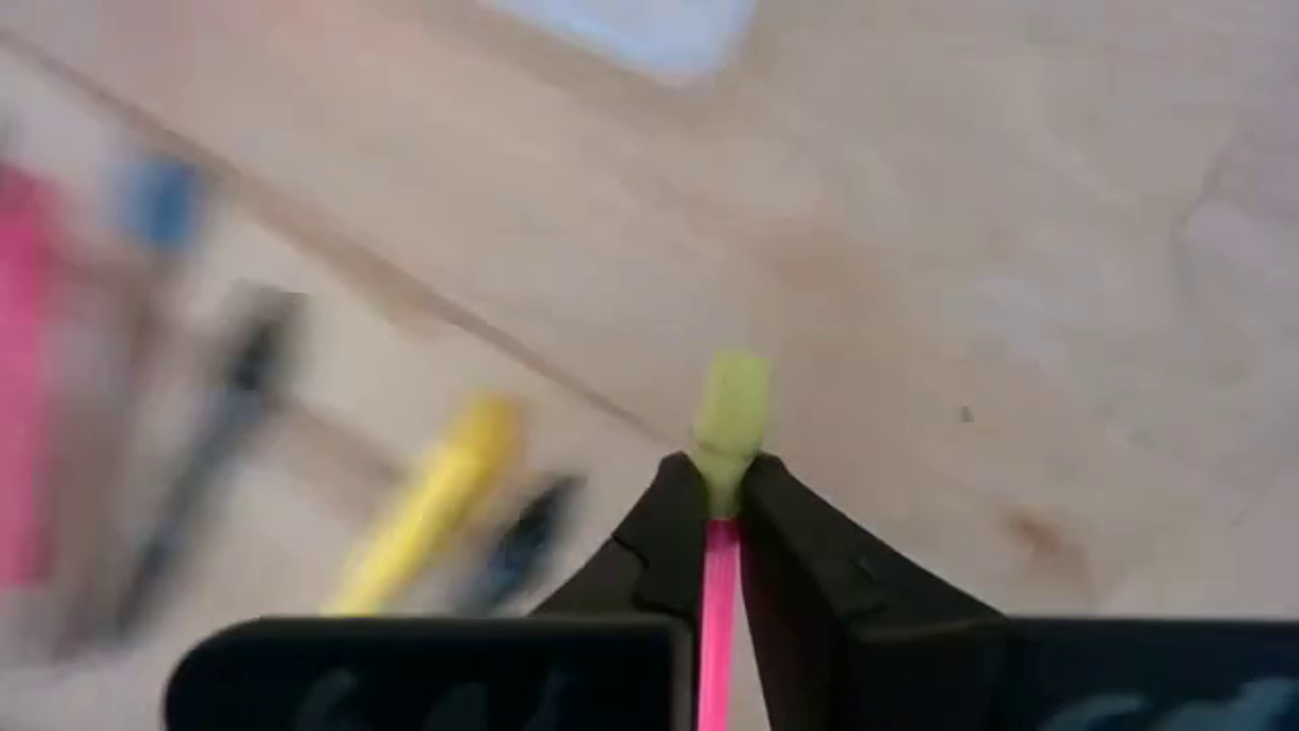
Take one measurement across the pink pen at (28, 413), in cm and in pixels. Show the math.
Actual size ≈ 13.2 cm
Endpoints: (28, 175), (28, 583)
Size in pixels = 583 - 175 = 408 px
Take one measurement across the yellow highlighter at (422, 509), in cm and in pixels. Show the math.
Actual size ≈ 1.6 cm
Endpoints: (404, 494), (451, 533)
Size in pixels = √((451 - 404)² + (533 - 494)²) = 61 px
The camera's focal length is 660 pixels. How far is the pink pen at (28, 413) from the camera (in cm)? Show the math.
Distance = focal length · actual size / size in pixels = 660 · 13.2 / 408 = 21.4 cm
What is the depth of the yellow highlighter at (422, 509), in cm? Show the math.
Distance = focal length · actual size / size in pixels = 660 · 1.6 / 61 = 17.3 cm
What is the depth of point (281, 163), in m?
0.18
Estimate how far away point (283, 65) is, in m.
0.17
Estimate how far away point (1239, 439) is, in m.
0.13
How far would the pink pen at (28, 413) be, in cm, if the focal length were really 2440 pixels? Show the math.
Distance = focal length · actual size / size in pixels = 2440 · 13.2 / 408 = 78.9 cm
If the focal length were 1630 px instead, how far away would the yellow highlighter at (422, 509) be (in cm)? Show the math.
Distance = focal length · actual size / size in pixels = 1630 · 1.6 / 61 = 42.8 cm
